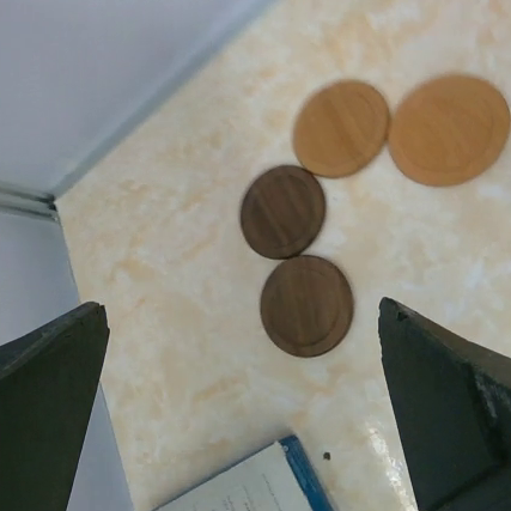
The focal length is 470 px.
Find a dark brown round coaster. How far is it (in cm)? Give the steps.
Pixel: (306, 299)
Endpoints: (307, 256), (307, 357)
Size in pixels = 357 - 256 = 101 px
True size ≈ 8.8 cm
Distance = focal length · true size / size in pixels = 470 · 8.8 / 101 = 41.0 cm
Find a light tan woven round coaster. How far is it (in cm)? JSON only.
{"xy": [450, 128], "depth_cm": 36.8}
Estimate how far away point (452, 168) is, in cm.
36.1
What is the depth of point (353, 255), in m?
0.401
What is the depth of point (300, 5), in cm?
46.5
